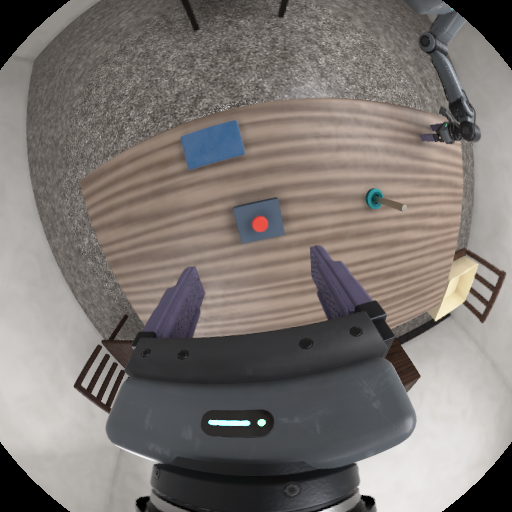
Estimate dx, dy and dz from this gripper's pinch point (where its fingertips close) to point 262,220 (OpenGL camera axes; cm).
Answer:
(1.9, 10.7, -35.0)

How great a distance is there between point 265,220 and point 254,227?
0.116 ft

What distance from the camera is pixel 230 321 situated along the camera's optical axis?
734 mm

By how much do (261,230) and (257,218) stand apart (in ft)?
0.116

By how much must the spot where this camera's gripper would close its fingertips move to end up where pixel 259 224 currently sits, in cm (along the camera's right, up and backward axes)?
(1.1, 9.7, -35.4)

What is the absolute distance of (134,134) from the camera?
0.999 m

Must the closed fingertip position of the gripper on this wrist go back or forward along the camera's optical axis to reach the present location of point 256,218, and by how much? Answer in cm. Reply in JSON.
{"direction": "forward", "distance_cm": 34.8}

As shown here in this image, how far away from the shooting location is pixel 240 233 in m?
0.547

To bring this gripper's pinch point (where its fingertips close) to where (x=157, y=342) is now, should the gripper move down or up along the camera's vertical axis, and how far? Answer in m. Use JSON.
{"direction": "down", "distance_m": 0.023}

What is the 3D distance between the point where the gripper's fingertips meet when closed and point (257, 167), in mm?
438

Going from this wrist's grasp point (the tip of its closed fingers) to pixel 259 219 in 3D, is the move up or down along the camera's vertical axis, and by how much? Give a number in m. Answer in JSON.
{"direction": "up", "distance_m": 0.110}

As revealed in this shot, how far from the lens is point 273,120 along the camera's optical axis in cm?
44.4

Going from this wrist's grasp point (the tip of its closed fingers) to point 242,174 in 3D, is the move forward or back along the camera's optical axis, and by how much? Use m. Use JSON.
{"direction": "forward", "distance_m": 0.356}

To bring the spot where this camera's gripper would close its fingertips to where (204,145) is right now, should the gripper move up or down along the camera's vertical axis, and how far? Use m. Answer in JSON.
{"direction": "up", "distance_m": 0.319}

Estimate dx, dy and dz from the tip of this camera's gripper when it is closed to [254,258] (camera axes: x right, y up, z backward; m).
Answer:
(-0.003, 0.004, -0.468)

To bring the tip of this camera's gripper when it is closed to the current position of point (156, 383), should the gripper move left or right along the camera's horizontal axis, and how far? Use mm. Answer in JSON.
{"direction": "left", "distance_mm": 32}

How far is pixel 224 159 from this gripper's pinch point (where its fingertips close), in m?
0.438

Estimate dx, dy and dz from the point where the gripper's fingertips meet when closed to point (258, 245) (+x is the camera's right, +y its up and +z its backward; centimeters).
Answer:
(0.9, 4.6, -44.9)

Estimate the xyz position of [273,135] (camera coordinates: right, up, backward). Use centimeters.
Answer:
(4.9, 34.0, -46.3)

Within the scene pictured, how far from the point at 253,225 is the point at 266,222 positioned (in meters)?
0.036
